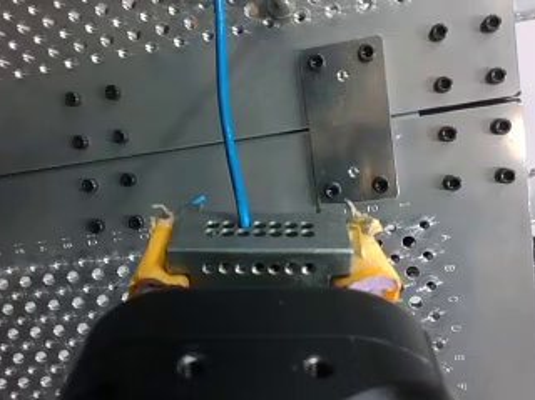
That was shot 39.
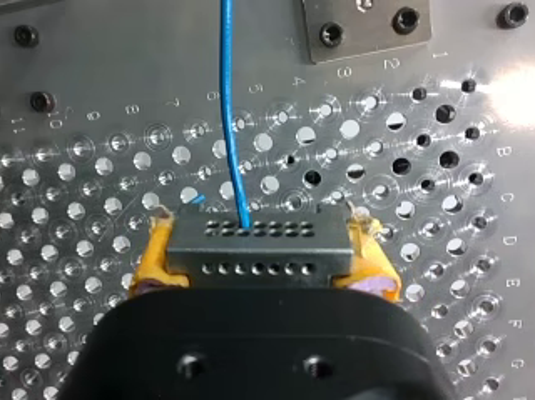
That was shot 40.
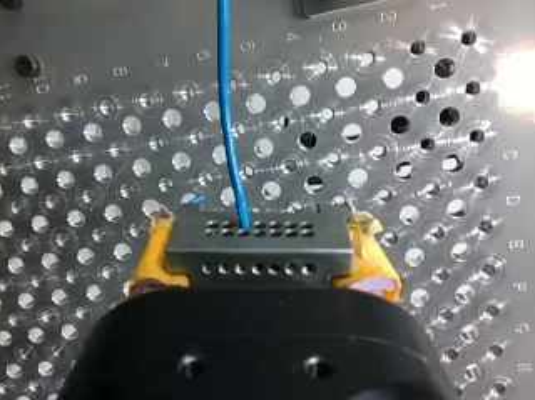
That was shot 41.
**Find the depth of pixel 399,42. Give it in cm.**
21.2 centimeters.

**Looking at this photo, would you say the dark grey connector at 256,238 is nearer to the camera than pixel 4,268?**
Yes.

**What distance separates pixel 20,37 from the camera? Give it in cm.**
23.4 centimeters.

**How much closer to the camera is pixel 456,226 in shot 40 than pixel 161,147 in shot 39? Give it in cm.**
11.5 centimeters.

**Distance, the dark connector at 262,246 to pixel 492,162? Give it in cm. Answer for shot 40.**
14.8 centimeters.

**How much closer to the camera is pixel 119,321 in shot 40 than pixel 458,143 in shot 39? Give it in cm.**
22.9 centimeters.

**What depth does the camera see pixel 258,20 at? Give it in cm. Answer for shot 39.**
32.2 centimeters.

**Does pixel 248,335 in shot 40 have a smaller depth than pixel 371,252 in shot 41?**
Yes.

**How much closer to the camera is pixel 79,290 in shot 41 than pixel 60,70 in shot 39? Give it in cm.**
8.9 centimeters.

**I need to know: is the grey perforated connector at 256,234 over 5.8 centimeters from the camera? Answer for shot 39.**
Yes.

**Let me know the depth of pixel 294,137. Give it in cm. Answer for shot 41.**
22.7 centimeters.

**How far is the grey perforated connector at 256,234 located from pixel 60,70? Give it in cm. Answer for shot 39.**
28.6 centimeters.

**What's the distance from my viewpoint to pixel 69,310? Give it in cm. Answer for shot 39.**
37.4 centimeters.

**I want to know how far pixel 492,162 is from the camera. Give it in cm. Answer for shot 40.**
22.2 centimeters.

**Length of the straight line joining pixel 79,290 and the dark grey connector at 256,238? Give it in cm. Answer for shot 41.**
17.6 centimeters.

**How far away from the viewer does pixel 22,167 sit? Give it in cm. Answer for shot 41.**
24.9 centimeters.

